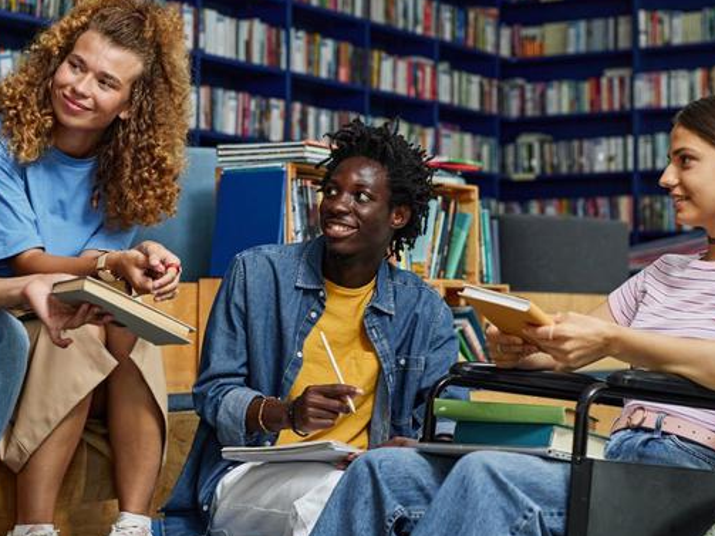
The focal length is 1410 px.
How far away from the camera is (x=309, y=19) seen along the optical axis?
7.40m

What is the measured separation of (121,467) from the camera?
7.29ft

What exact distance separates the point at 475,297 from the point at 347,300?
0.66 meters

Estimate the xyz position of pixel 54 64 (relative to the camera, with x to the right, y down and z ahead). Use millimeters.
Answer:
(-507, -341, 2329)

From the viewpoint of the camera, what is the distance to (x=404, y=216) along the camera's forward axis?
2.49m

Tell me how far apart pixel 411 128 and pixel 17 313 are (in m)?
5.87

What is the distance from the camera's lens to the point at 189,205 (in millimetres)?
3426

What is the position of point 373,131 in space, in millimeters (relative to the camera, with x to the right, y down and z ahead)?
(27, -240, 2488)

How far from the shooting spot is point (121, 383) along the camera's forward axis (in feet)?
7.27

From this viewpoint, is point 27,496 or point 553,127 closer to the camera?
point 27,496

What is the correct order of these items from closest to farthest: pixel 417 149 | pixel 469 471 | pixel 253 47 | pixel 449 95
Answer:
pixel 469 471 → pixel 417 149 → pixel 253 47 → pixel 449 95

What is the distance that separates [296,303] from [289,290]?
0.08 ft

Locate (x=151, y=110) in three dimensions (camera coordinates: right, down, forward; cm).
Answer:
(-35, -27, 237)

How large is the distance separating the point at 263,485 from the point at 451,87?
616cm

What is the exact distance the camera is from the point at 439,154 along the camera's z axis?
8.01 m

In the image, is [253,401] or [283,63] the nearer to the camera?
[253,401]

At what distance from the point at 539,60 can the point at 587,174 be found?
79cm

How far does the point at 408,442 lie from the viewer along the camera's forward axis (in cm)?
207

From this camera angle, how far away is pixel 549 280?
201 inches

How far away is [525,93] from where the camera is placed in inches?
342

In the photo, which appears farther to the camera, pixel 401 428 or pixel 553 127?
pixel 553 127

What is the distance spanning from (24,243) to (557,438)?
883 mm

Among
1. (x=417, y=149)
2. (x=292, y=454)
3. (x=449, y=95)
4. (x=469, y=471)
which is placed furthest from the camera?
(x=449, y=95)
